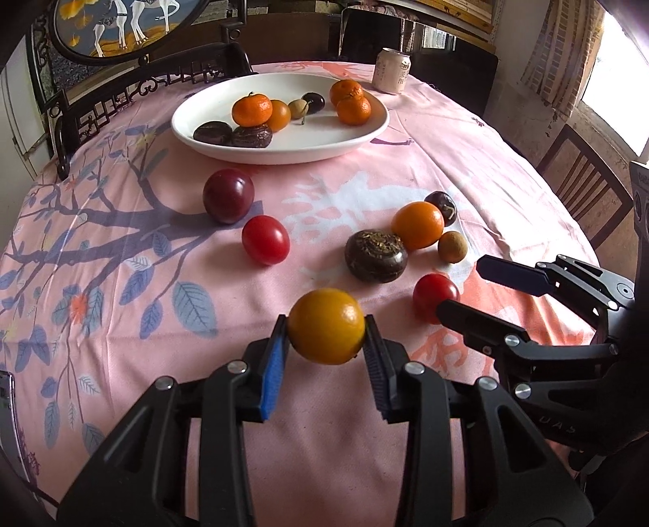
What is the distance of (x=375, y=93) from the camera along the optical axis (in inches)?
15.09

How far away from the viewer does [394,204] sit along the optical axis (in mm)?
209

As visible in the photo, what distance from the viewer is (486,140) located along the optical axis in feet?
1.068

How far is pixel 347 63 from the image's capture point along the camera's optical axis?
512 millimetres

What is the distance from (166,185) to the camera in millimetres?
195

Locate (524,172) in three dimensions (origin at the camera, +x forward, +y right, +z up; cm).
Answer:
(28.9, 32.2, 13.7)

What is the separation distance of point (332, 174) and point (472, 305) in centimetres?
16.3

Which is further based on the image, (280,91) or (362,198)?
(280,91)

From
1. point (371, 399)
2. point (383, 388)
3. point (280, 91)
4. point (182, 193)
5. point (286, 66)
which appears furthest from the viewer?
point (286, 66)

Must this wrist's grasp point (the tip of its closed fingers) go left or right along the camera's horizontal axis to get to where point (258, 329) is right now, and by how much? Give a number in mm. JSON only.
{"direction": "left", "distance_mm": 38}

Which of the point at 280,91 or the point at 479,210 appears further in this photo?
the point at 280,91

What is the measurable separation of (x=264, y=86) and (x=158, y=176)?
0.732ft

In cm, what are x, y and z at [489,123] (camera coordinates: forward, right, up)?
(114.7, 104.0, 83.9)

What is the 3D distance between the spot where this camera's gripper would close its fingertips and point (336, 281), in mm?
38

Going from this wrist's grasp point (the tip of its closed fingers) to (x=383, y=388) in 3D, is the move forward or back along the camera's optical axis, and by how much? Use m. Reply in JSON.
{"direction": "back", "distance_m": 0.057}

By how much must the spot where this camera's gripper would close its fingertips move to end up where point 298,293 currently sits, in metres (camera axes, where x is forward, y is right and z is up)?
(0.024, -0.016, 0.012)

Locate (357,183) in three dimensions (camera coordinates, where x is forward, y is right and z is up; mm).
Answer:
(218, 30, 67)

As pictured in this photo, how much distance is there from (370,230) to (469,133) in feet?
1.071

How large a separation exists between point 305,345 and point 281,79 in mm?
388

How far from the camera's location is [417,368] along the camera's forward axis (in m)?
0.077

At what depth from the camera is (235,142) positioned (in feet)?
0.675

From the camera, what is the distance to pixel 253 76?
0.993 feet

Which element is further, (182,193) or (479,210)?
(479,210)

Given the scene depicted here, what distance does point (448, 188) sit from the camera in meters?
0.234

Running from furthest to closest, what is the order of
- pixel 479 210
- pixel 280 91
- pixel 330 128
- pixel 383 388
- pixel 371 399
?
1. pixel 280 91
2. pixel 330 128
3. pixel 479 210
4. pixel 371 399
5. pixel 383 388

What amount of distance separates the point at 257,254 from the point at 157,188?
14.1 centimetres

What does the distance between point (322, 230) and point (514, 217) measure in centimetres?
22.6
